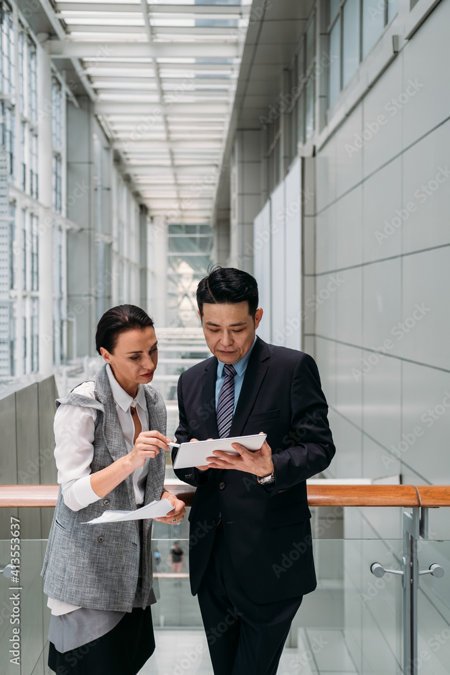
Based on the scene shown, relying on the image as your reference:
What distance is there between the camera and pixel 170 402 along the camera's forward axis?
9492 millimetres

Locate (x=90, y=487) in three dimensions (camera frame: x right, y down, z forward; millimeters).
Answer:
(-449, 499, 2012)

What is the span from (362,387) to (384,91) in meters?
3.18

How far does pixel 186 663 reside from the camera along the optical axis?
2748 mm

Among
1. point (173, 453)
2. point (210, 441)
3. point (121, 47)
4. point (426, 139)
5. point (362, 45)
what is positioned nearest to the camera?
point (210, 441)

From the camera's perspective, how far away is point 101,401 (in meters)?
2.15

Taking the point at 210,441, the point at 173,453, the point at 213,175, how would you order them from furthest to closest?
the point at 213,175 > the point at 173,453 > the point at 210,441

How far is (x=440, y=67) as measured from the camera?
4305mm

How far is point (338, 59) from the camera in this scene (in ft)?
27.3

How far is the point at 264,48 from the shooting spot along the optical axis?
11.7 meters

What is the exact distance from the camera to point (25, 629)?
2713 mm

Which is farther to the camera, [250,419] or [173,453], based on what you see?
[173,453]

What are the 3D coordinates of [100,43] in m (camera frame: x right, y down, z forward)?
(-2.49, -5.85, 11.99)

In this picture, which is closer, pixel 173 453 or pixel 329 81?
pixel 173 453

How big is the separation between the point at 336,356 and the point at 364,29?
13.3 feet

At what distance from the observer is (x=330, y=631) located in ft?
9.11

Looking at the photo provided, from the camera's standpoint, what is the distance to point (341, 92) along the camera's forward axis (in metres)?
7.92

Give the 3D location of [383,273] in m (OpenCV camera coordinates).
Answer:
(1.59, -0.65, 6.05)

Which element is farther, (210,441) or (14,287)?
(14,287)

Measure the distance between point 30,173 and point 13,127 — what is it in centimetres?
117

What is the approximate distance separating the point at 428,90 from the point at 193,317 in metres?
33.5

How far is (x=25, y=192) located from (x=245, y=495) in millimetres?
9690

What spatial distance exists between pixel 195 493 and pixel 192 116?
15917 mm
